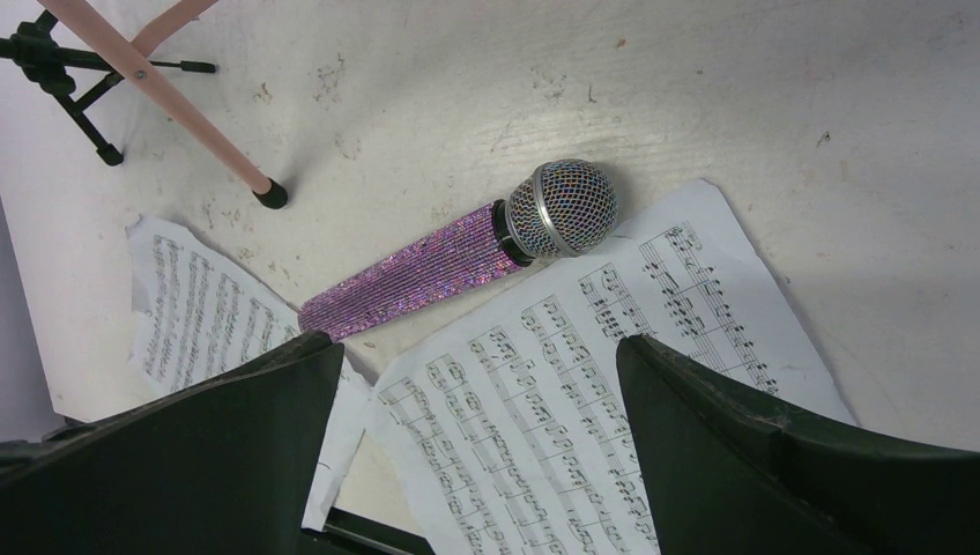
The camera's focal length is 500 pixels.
Query: Check whether the small black shock-mount tripod lies right of the TCP. (Y/N)
Result: N.
Query: Would the gripper still be short of the page at (498, 424) after advancing 8.2 cm in the direction it points? (Y/N)
Result: N.
Query: If we only count the gripper's forward direction, how far is the small black shock-mount tripod from the fingertips? Give it in centimetres. Just the number.
Result: 28.8
Query: For alignment with the page at (498, 424), would you move the gripper left or right?
Result: right
